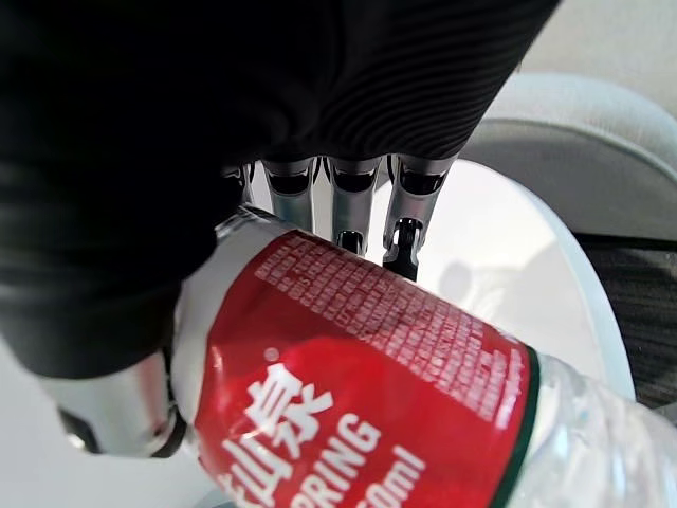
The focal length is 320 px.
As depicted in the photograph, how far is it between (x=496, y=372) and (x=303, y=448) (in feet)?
0.146

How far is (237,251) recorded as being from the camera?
0.081 m

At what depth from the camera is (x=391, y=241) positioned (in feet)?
0.481

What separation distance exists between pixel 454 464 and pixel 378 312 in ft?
0.108

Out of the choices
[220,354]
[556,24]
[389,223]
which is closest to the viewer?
[220,354]

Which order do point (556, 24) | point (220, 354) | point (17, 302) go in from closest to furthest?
1. point (17, 302)
2. point (220, 354)
3. point (556, 24)

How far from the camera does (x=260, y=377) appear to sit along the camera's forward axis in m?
0.067

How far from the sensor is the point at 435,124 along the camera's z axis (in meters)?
0.070

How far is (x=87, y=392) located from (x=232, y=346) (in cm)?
2.8

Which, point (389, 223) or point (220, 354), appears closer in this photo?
point (220, 354)

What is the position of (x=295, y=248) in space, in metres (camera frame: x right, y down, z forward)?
(-0.009, -0.005, 0.084)

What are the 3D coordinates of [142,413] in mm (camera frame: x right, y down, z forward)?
(-41, 32, 69)

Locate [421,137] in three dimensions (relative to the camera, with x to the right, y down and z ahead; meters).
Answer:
(0.021, -0.030, 0.074)

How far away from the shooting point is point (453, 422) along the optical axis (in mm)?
63

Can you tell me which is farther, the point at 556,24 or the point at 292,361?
the point at 556,24

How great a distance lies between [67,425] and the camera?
68 millimetres

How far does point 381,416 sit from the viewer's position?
0.063m

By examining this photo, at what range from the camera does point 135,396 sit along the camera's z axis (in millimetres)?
66

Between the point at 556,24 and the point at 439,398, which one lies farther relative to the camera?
the point at 556,24

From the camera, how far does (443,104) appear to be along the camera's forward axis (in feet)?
0.208

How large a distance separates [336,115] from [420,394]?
59mm

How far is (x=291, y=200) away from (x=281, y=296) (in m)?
0.063

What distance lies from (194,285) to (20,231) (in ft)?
0.115
